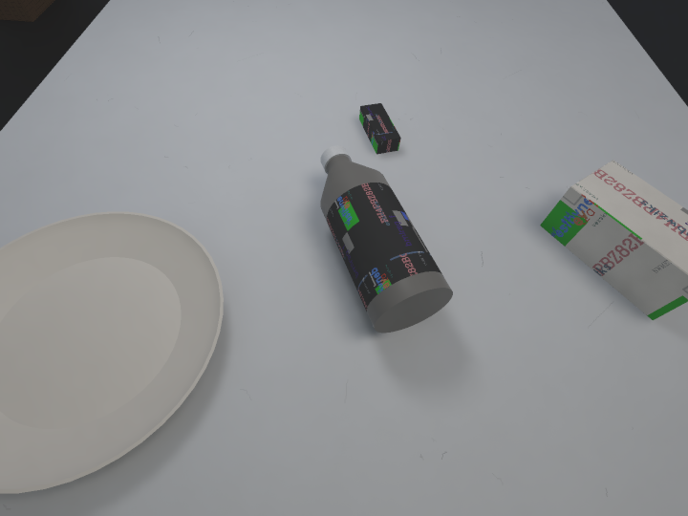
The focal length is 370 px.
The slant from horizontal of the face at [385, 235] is 9°.
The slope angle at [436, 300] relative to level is 90°.
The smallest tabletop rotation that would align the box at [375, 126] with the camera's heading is 21°.
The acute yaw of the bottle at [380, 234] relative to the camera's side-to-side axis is 69°.
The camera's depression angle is 57°.
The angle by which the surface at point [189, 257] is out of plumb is 63°.
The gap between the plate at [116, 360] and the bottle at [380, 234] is 106 millimetres.
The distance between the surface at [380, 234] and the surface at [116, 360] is 235 millimetres.
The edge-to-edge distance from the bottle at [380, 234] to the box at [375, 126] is 56 millimetres.
